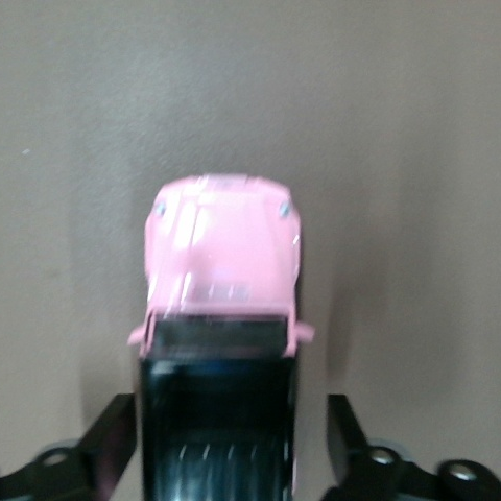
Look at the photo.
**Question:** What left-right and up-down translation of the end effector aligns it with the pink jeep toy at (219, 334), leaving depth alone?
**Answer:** Needs 0.1 inches left and 1.5 inches up to point at the pink jeep toy at (219, 334).

